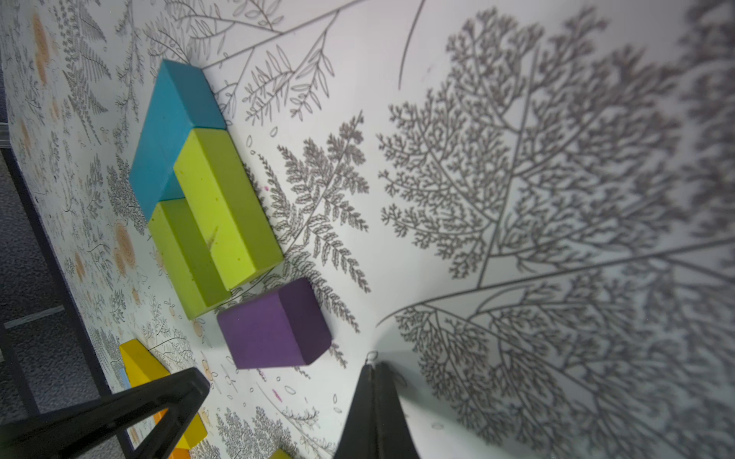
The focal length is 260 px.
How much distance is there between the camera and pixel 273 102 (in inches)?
3.74

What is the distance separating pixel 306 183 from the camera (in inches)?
3.74

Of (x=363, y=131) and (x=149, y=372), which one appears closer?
(x=363, y=131)

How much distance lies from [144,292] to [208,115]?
0.217 metres

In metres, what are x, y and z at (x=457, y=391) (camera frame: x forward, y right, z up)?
(0.080, 0.027, -0.046)

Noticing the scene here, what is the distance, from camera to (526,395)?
0.225 feet

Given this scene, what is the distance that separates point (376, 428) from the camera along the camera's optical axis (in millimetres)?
67

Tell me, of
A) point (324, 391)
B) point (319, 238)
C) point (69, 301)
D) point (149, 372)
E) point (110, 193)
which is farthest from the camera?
point (69, 301)

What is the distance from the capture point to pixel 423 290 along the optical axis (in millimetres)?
78

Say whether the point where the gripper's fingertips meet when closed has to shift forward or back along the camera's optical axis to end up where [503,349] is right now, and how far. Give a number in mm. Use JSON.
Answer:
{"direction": "back", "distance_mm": 26}

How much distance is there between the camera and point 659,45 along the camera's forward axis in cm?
4.3

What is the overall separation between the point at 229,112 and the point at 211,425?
24.2 centimetres

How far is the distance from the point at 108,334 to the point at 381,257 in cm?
53.4

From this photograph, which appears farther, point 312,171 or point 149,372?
point 149,372

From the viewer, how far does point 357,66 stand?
0.242 feet

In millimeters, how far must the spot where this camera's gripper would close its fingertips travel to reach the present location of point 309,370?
40

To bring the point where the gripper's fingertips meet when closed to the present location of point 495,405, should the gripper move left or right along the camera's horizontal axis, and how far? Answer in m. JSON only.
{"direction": "right", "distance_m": 0.035}

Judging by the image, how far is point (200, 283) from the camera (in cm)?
13.5

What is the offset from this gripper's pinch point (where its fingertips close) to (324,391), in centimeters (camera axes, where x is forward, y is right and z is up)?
(2.3, -2.2, -1.8)

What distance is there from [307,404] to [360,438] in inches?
3.13

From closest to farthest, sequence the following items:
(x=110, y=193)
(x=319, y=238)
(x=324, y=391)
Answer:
(x=319, y=238) < (x=324, y=391) < (x=110, y=193)

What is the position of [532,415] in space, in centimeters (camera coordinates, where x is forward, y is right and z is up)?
(6.9, 4.3, -4.6)

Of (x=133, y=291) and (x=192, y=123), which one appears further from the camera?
(x=133, y=291)

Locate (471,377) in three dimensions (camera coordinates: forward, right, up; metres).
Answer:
(0.076, 0.030, -0.040)

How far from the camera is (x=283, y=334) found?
0.099m

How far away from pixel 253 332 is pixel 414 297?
0.073 m

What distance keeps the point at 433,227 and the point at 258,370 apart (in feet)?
0.448
